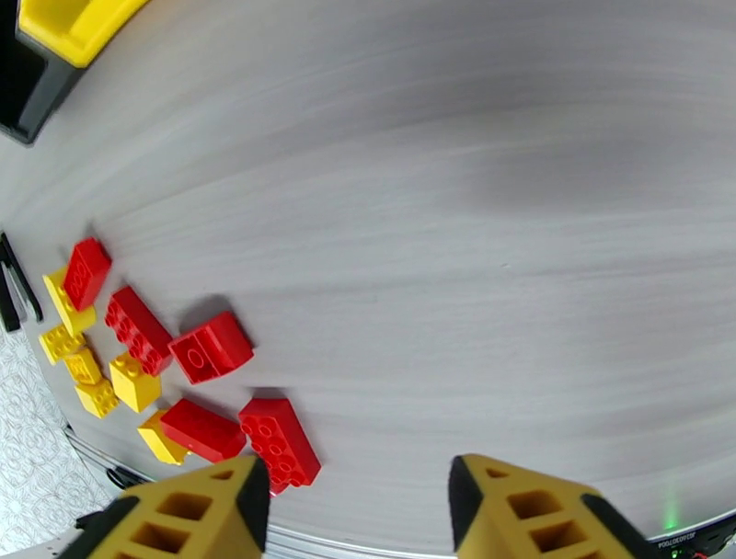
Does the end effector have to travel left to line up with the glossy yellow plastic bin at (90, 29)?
Yes

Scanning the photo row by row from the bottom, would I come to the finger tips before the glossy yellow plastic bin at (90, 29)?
Yes

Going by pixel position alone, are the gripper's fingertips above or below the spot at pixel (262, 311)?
Below

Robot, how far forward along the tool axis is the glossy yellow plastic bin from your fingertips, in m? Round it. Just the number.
0.13

